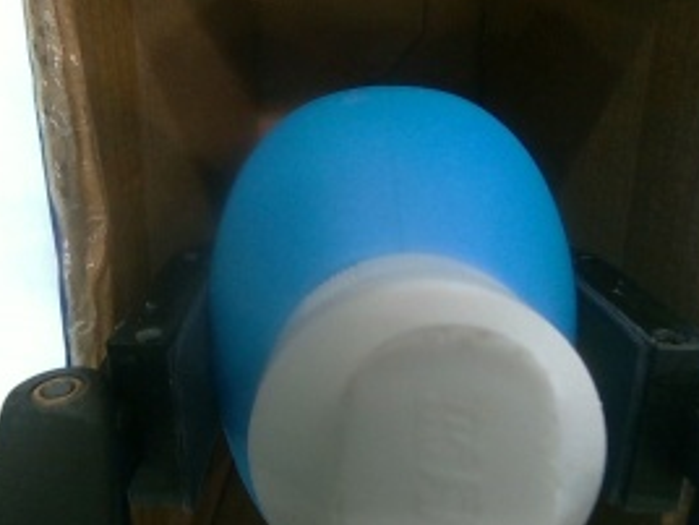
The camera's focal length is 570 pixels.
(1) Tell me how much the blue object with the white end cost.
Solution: Can't tell from a photo.
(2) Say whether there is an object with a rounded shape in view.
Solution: Yes, there is.
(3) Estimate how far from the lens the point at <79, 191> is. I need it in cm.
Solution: About 7.5cm.
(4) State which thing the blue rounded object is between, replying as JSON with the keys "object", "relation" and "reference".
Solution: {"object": "blue rounded object", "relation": "between", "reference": "two dark gripper jaws"}
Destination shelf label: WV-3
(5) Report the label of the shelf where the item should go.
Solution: The item should go to the shelf labelled WV-3.
